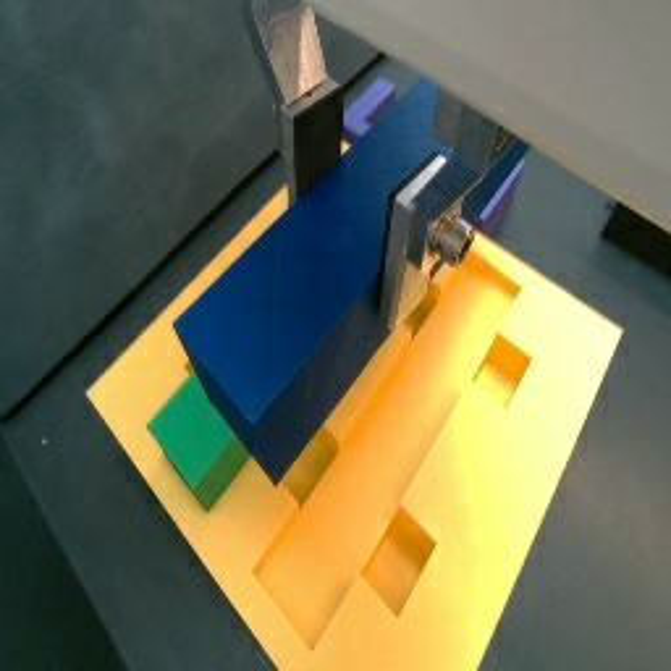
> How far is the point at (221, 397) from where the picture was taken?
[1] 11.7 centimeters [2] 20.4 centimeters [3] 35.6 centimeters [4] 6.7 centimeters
[1] 11.7 centimeters
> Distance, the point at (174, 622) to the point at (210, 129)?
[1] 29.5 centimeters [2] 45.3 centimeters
[1] 29.5 centimeters
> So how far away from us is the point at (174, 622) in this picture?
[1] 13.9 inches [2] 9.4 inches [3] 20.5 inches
[2] 9.4 inches
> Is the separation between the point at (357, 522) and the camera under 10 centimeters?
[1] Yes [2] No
[2] No
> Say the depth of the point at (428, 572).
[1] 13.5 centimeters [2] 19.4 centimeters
[2] 19.4 centimeters
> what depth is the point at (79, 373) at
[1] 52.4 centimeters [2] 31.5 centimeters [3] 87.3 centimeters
[2] 31.5 centimeters
